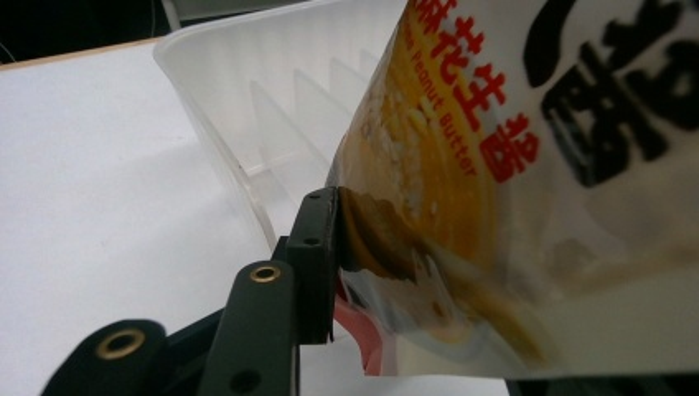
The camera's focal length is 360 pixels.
Query: Is the point at (164, 58) more than 90 mm from where the picture was taken?
Result: Yes.
Query: What's the distance to the point at (322, 60) from the camera position? I need it in mm.
Result: 221 mm.
Query: Estimate how far from the lens the point at (206, 174) is. I need it in mm.
Result: 234 mm.
Query: What's the camera depth reading for the point at (319, 377)? I need it in mm.
Result: 151 mm.
Query: Is the point at (55, 35) further back in the scene than the point at (343, 50)?
Result: Yes.
Query: Camera-to-point at (231, 241) range? I need it in mm.
Result: 197 mm.
